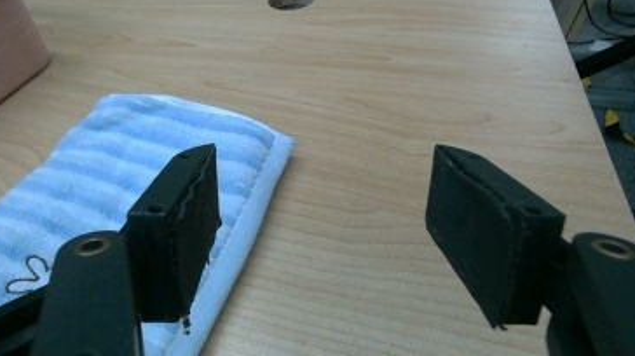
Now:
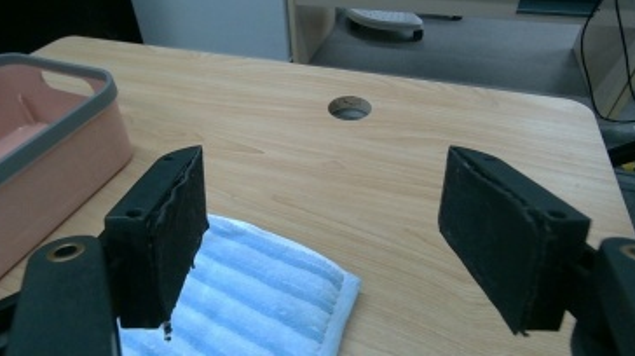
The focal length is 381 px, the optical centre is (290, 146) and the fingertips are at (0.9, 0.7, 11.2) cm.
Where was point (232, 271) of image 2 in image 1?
[153, 144]
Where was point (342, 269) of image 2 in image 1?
[273, 130]
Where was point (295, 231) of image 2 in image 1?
[226, 105]
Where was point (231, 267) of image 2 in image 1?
[151, 141]
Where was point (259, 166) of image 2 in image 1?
[191, 58]
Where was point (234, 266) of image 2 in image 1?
[155, 139]
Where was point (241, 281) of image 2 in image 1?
[163, 153]
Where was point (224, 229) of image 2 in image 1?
[142, 104]
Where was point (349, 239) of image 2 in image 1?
[286, 111]
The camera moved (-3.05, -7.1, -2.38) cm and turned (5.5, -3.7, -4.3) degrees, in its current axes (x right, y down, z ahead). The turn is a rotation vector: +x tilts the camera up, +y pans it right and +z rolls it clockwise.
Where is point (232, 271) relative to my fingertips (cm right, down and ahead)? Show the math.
Same point in image 1: (153, 144)
Lens distortion: small
With the camera's turn undone = (153, 144) rotated by (-5.5, 3.7, 4.3) degrees = (179, 171)
Disparity in y = 171 - 271 = -100 px
Pixels from centre = 171 - 146 = 25 px
Depth = (focal length * move down - pixels from centre * move ahead) / disparity = (381 * (-7.1) - 25 * (-2.38)) / (-100) = (-2705.1 - (-59.5)) / (-100) = -2645.6 / (-100) = 26.5 cm
Right of the camera = (x - centre x) * depth / focal length = (232 - 290) * 26.5 / 381 = -4.0 cm
Down from the camera = (y - centre y) * depth / focal length = (271 - 146) * 26.5 / 381 = 8.7 cm
From the fingertips = (right, down, depth) - fingertips = (-4.0, 8.7, 26.5) - (0.9, 0.7, 11.2) = (-4.9, 8.0, 15.3) cm
Between the fingers? no
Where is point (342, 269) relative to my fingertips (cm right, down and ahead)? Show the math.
Same point in image 1: (273, 130)
Lens distortion: small
With the camera's turn undone = (273, 130) rotated by (-5.5, 3.7, 4.3) degrees = (297, 166)
Disparity in y = 166 - 269 = -103 px
Pixels from centre = 166 - 146 = 20 px
Depth = (focal length * move down - pixels from centre * move ahead) / disparity = (381 * (-7.1) - 20 * (-2.38)) / (-103) = (-2705.1 - (-47.6)) / (-103) = -2657.5 / (-103) = 25.8 cm
Right of the camera = (x - centre x) * depth / focal length = (342 - 290) * 25.8 / 381 = 3.5 cm
Down from the camera = (y - centre y) * depth / focal length = (269 - 146) * 25.8 / 381 = 8.3 cm
From the fingertips = (right, down, depth) - fingertips = (3.5, 8.3, 25.8) - (0.9, 0.7, 11.2) = (2.6, 7.6, 14.6) cm
Between the fingers? no
